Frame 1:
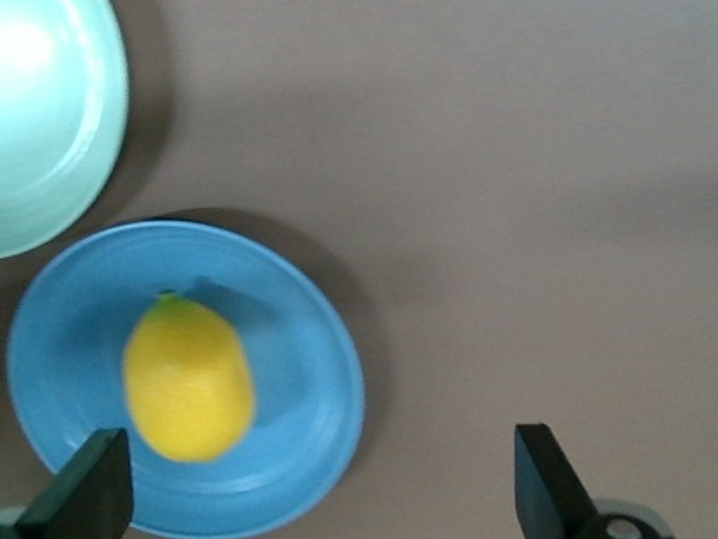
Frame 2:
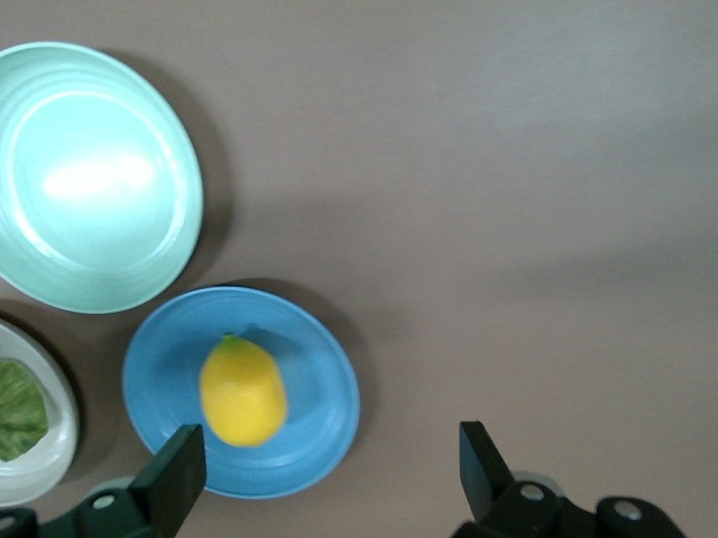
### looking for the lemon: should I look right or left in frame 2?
Left

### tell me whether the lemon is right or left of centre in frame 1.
Left

